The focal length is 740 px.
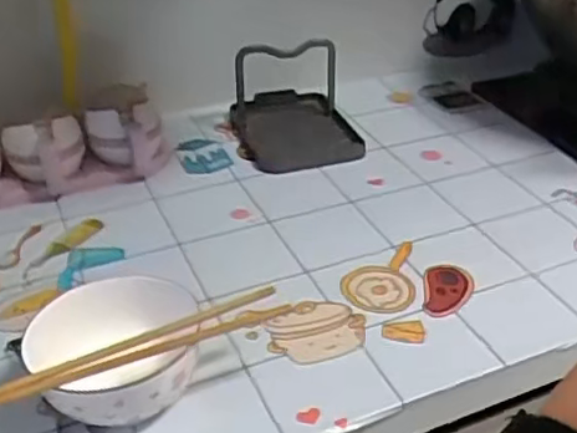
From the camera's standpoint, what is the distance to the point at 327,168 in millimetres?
894

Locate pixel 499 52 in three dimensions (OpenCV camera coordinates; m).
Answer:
(0.304, -0.236, 1.052)

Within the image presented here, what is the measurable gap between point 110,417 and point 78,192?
397 millimetres

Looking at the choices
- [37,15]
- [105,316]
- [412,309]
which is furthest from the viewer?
[37,15]

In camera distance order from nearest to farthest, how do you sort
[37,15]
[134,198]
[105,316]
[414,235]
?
[105,316], [414,235], [134,198], [37,15]

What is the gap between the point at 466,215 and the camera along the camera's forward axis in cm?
80.4

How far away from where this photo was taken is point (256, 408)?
59.3 centimetres

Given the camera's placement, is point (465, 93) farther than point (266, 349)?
Yes

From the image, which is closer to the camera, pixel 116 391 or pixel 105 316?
pixel 116 391

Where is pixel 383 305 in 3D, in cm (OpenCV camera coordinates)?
(8.9, 8.3, 68.5)

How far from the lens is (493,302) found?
680 mm

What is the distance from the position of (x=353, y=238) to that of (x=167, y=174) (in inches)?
9.65

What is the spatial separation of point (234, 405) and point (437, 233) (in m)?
0.30

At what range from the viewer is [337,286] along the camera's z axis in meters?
0.72

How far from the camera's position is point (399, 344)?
0.64m

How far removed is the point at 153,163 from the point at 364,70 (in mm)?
342

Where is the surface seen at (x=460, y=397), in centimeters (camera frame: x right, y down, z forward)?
(14.4, 15.1, 60.5)

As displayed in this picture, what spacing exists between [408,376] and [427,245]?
0.19m

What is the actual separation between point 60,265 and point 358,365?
327 millimetres

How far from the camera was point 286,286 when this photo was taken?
0.70 meters

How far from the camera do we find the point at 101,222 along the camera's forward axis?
2.690 ft

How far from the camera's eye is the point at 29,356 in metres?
0.59
